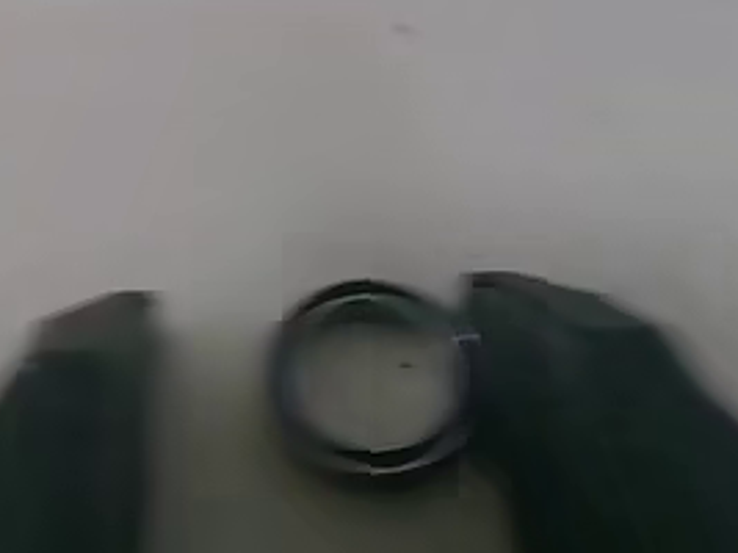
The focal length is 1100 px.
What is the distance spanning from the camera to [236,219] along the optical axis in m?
0.112

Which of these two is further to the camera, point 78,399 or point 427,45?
point 427,45

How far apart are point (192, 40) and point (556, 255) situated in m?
0.048

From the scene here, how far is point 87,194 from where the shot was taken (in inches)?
4.40

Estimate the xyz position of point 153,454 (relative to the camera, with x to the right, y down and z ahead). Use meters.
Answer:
(-0.019, 0.016, 0.097)

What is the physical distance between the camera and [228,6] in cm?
12.7

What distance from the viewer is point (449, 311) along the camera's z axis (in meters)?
0.110

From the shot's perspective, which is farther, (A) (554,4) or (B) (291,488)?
(A) (554,4)

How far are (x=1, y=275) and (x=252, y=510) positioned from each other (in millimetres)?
35

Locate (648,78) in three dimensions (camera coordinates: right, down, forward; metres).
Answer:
(0.031, -0.023, 0.129)

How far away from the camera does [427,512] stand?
0.327 feet

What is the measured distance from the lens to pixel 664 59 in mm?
130

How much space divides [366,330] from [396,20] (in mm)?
42

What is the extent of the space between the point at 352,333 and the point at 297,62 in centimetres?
3.5

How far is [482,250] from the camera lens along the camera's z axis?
0.374 ft

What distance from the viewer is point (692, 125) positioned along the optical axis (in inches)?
4.95

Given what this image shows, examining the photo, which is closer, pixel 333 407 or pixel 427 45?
pixel 333 407
